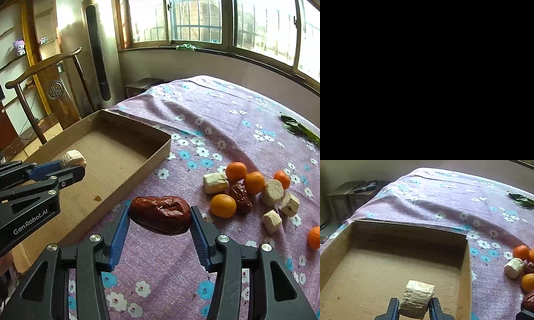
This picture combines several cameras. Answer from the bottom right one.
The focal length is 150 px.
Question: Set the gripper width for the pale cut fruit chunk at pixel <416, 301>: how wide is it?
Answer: roughly 1.9 centimeters

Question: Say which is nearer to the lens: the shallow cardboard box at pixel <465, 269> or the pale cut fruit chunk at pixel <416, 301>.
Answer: The pale cut fruit chunk is closest.

